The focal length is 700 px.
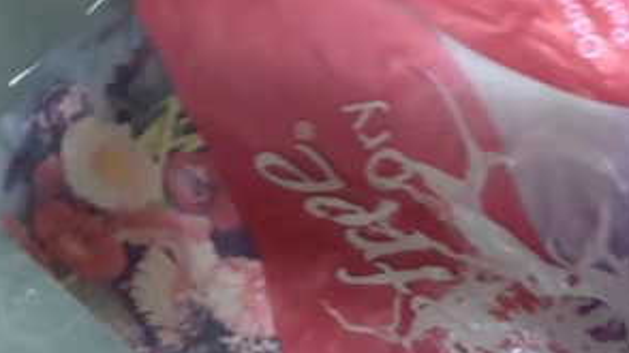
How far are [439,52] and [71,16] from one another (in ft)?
0.32

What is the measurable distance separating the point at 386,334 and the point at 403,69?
41 mm

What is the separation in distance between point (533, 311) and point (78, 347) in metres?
0.12

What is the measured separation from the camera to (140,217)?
10.0 centimetres

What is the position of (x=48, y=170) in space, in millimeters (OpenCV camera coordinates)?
(-39, -1, 99)

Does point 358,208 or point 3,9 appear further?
point 3,9

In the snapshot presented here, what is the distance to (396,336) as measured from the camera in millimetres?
107

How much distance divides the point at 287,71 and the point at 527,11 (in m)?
0.03

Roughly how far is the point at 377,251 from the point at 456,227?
0.038 ft

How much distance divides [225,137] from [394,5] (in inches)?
1.12

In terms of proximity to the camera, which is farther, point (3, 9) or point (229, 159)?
point (3, 9)

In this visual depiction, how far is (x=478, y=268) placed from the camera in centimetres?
10.0

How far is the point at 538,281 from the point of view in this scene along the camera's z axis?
10.1cm

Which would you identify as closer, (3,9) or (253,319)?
(253,319)

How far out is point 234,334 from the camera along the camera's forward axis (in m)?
0.11

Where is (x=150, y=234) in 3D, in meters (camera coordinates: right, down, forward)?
(-0.024, 0.008, 0.101)

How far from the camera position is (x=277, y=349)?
0.356ft

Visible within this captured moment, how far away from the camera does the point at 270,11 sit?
8.9 cm

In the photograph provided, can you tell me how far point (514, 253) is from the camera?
0.325 ft

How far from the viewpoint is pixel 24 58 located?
155mm

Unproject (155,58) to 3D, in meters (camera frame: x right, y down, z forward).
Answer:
(-0.022, -0.016, 0.092)
